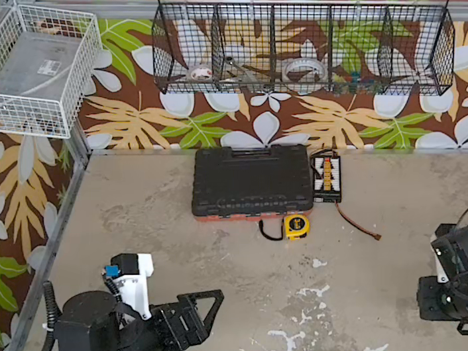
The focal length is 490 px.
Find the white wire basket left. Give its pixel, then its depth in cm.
(34, 65), 87.9 cm
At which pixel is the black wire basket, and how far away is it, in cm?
(371, 40), 98.3 cm
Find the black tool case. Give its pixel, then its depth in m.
(253, 181), 1.133 m
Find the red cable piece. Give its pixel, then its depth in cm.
(350, 222), 109.0 cm
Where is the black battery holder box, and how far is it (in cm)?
(327, 169), 116.5 cm
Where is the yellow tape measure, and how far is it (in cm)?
(297, 225), 105.7 cm
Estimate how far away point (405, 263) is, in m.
1.030
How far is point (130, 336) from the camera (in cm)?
60.4
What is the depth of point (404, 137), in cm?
123.9
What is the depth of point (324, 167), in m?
1.175
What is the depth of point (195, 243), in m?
1.057
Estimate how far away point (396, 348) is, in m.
0.915
